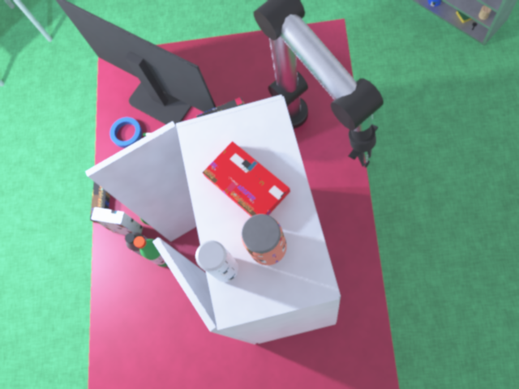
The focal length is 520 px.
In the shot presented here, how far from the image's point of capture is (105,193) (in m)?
1.743

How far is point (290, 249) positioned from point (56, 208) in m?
2.069

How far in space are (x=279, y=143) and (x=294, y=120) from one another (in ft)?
2.221

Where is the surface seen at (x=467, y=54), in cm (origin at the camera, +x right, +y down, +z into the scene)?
(108.1, -72.7, 272.3)

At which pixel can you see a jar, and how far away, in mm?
[263, 239], 902 mm

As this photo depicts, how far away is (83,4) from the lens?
3142mm

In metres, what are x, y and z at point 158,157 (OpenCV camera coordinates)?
(-0.231, -0.085, 1.201)

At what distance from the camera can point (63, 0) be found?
1551 millimetres

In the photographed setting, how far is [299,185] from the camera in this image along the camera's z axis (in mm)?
1047

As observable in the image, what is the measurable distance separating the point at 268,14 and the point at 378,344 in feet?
3.160

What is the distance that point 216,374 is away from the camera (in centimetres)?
155.3

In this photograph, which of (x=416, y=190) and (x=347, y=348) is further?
(x=416, y=190)

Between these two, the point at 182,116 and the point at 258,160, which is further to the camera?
the point at 182,116

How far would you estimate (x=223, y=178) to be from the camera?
1046mm

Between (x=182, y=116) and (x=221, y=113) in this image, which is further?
(x=182, y=116)

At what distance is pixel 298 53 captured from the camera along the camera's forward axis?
1.249 meters

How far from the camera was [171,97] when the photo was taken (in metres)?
1.854

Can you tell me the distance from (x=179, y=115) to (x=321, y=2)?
59.09 inches
